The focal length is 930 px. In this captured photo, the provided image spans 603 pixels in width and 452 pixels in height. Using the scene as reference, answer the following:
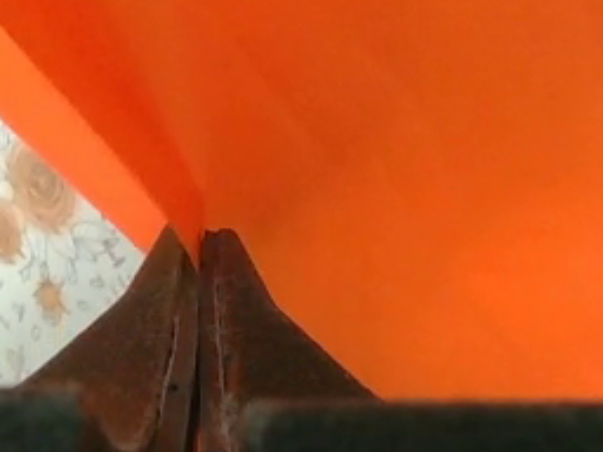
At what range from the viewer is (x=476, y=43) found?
0.752 feet

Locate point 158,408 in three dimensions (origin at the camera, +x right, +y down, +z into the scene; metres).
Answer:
(-0.012, 0.015, 0.079)

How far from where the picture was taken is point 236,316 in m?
0.104

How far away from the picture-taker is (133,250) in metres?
0.357

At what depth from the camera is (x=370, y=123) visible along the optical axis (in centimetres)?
24.7

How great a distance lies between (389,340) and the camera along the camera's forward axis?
0.861 ft

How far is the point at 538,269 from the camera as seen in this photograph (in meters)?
0.249

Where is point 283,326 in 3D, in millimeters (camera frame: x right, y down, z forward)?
(-2, 11, 103)

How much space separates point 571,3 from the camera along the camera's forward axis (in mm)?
217

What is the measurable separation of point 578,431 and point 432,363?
23.0 cm

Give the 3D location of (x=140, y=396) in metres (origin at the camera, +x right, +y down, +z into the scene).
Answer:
(-0.014, 0.015, 0.081)

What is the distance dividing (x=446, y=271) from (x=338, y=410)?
0.224 m

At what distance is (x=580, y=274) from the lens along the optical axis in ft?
0.804

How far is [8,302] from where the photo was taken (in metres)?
0.415

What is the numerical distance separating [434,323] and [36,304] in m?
0.209
